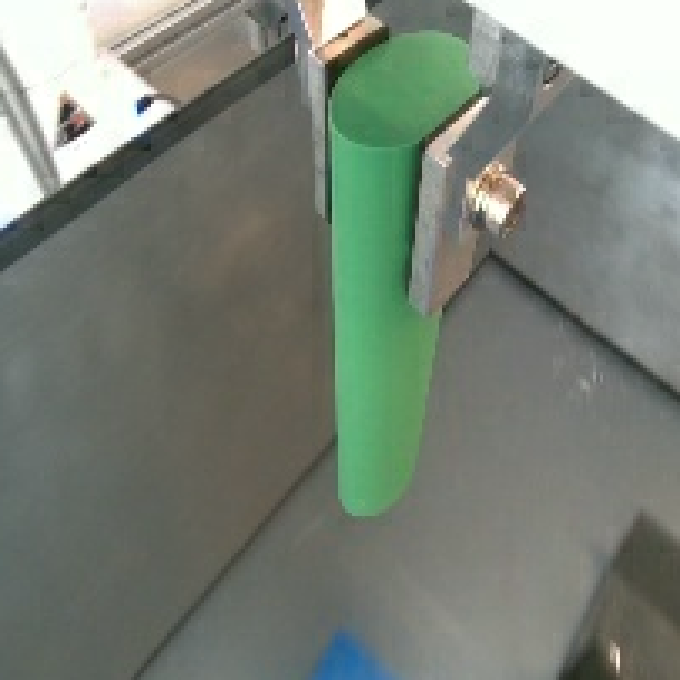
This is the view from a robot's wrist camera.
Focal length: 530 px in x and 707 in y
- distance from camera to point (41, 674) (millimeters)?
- Approximately 325 millimeters
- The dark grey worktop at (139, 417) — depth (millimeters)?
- Approximately 355 millimeters
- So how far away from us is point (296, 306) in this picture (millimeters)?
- Approximately 416 millimeters
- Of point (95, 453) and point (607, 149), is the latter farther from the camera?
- Yes
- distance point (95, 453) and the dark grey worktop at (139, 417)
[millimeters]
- Approximately 31 millimeters
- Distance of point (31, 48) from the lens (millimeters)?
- Approximately 420 millimeters
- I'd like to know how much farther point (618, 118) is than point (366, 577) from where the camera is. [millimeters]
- Approximately 87 millimeters
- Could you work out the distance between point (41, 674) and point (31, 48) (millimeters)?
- Approximately 347 millimeters
